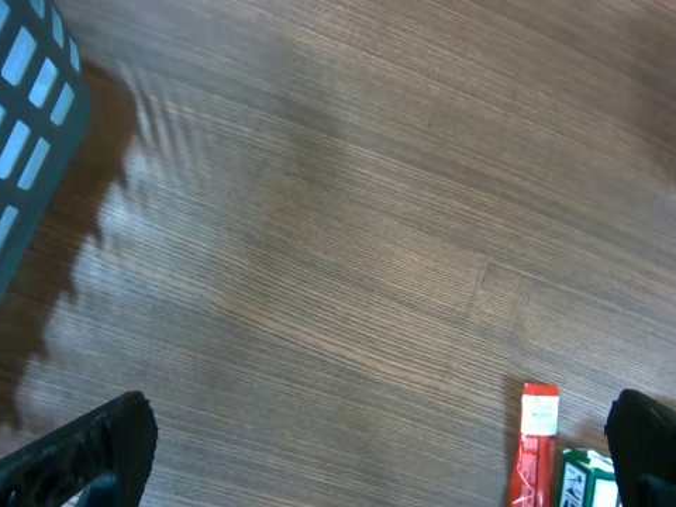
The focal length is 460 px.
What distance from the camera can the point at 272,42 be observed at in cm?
32.0

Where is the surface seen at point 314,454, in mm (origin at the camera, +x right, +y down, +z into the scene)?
(-14, 124, 285)

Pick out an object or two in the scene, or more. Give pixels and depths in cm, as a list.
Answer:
- red stick pack (538, 444): 29.5 cm

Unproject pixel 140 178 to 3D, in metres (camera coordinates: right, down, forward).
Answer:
(-0.123, -0.047, 0.299)

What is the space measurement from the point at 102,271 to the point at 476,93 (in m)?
0.278

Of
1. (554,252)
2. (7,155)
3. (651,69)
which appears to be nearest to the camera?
(7,155)

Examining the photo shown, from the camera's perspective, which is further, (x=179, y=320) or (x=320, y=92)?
(x=320, y=92)

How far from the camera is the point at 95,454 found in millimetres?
81

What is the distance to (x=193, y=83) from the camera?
1.019ft

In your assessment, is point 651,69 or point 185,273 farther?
point 651,69

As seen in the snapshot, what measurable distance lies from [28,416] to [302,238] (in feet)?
0.607

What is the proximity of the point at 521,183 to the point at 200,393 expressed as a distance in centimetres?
25.8

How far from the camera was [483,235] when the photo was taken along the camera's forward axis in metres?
0.313

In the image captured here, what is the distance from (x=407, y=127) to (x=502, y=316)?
5.81 inches

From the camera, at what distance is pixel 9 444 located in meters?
0.273

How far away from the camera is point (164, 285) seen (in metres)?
0.292

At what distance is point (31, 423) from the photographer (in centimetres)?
27.6

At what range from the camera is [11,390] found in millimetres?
277
